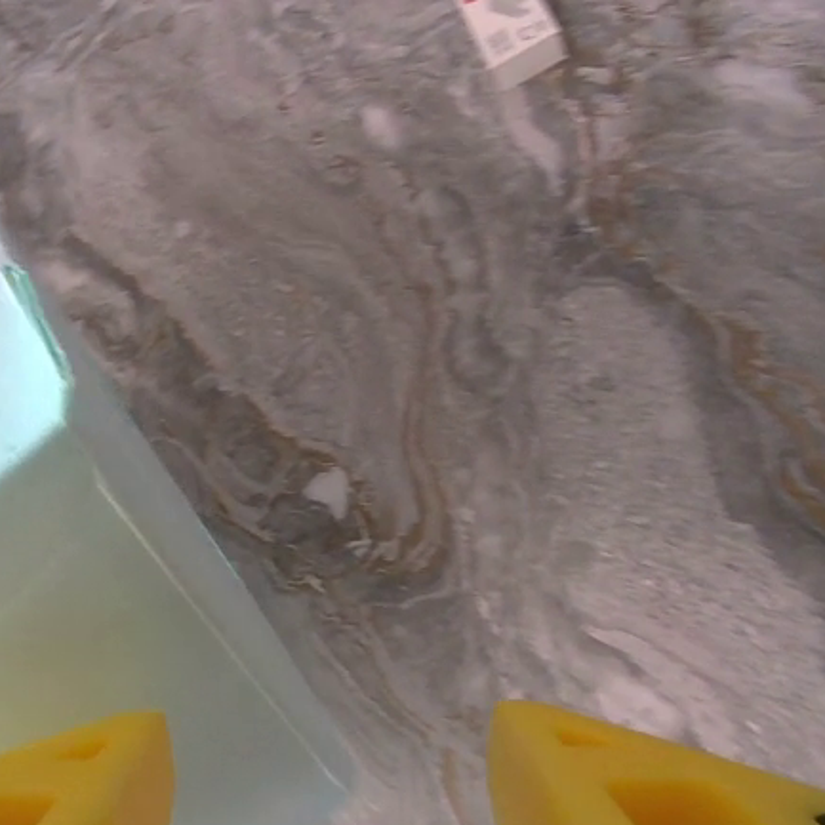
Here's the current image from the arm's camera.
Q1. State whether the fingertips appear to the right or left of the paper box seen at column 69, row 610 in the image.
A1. right

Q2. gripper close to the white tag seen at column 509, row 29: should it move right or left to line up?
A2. right

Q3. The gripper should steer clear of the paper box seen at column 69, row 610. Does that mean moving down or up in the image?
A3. down

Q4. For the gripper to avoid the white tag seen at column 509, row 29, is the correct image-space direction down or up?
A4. down

